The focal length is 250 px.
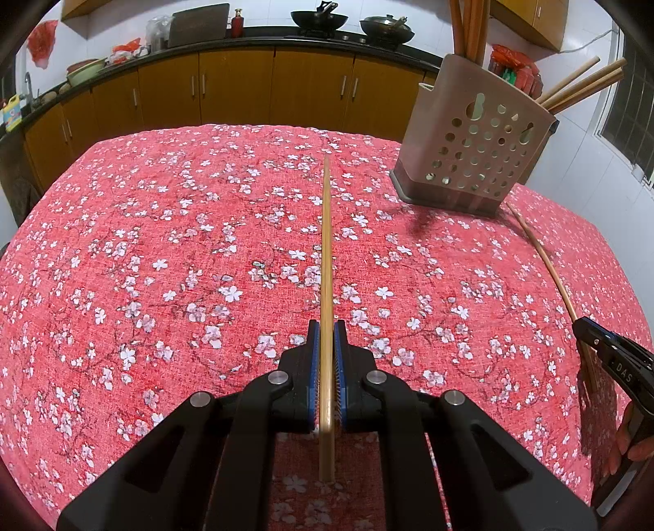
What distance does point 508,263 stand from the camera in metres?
0.20

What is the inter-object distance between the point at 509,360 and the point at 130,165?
16.01 inches

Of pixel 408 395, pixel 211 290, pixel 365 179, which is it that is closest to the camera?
pixel 408 395

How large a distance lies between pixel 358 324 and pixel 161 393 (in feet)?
0.37

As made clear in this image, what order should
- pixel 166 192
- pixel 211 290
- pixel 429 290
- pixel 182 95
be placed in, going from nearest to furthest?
pixel 211 290 < pixel 429 290 < pixel 166 192 < pixel 182 95

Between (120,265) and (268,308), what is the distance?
0.11m

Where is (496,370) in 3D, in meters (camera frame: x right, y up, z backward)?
(0.110, -0.068, -0.126)

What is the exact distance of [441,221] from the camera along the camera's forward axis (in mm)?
215

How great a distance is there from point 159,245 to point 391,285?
16.2cm

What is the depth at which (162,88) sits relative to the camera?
85.5cm

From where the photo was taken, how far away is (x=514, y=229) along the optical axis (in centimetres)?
24.0

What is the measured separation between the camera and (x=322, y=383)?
0.278 ft

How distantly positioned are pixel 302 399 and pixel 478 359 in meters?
0.12

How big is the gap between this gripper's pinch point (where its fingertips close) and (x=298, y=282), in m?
0.04

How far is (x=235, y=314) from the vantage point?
0.13m

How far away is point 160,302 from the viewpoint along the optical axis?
12.5cm

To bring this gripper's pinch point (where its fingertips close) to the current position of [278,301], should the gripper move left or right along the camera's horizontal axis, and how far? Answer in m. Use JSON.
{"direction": "left", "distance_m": 0.026}

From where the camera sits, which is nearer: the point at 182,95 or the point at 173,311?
the point at 173,311

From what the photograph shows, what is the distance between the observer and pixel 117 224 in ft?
0.51

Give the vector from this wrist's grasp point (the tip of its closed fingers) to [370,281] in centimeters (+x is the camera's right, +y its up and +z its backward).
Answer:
(2.8, 2.5, -2.8)

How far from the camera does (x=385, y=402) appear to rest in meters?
0.06

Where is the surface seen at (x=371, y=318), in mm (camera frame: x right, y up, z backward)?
(26, -31, -142)

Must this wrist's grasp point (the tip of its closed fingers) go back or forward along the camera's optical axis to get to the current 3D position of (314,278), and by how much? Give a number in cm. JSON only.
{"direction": "forward", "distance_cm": 2.3}

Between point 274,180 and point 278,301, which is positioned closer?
point 278,301

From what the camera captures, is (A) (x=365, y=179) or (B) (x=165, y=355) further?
(A) (x=365, y=179)

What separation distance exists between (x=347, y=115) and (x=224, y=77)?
26.22 inches

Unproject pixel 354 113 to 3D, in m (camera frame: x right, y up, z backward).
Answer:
(0.147, 0.794, -1.145)
